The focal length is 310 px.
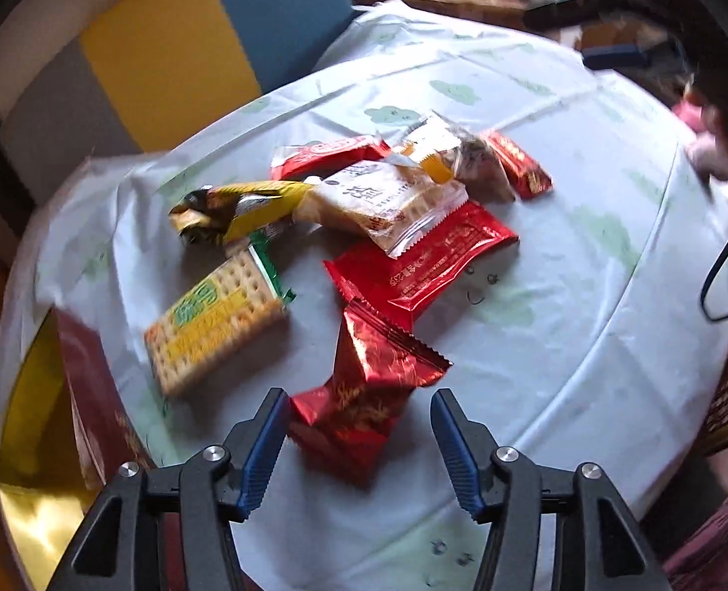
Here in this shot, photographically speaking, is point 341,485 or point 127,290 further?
point 127,290

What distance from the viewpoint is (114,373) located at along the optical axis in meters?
0.165

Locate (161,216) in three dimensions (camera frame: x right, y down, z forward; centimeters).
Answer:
(-18.8, -7.7, 23.4)

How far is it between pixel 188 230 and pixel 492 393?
8.31 inches

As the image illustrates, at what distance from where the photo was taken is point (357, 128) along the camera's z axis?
0.256 m

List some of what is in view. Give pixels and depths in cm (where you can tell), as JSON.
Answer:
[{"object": "flat red packet", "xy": [431, 264], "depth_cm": 16.4}, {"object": "crinkled red foil packet", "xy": [367, 388], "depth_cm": 11.0}, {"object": "cracker pack", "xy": [213, 323], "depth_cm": 15.3}, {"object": "table", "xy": [541, 363], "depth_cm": 14.3}, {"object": "open box", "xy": [89, 403]}, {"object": "pale biscuit packet", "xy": [387, 204], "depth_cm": 16.2}]

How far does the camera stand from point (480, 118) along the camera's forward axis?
0.831 ft

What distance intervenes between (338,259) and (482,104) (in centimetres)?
25.5

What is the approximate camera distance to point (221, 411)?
0.151 m

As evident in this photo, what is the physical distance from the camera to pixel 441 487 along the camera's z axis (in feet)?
0.396

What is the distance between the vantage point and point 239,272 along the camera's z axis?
165 millimetres

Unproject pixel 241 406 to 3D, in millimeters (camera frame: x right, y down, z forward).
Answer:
(-68, 60, 151)

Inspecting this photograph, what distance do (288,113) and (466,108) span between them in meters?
0.188

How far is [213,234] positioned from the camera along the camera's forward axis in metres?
0.185

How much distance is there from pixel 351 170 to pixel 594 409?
0.684 ft

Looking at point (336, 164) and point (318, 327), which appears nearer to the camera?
point (318, 327)

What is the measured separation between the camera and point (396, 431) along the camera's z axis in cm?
13.7

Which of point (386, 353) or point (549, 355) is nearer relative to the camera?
point (386, 353)
